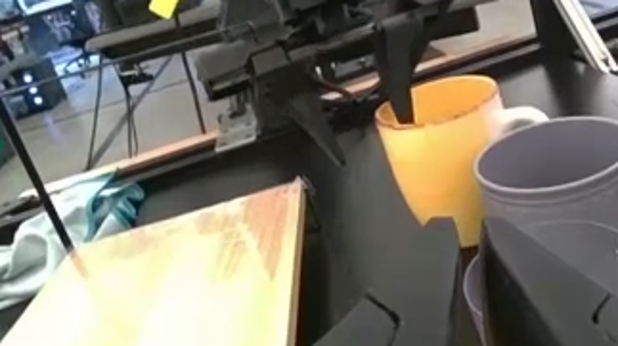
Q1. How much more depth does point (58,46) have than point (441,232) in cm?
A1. Around 481.7 cm deeper.

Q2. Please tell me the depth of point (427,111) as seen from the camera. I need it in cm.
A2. 44.6 cm or so.

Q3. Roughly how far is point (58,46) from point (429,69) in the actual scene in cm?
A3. About 464.0 cm, straight-line.

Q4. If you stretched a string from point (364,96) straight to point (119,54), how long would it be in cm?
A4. Straight line: 61.7 cm.

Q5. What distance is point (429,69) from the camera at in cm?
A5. I'd say 80.2 cm.

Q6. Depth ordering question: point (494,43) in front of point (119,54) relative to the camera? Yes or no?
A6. yes

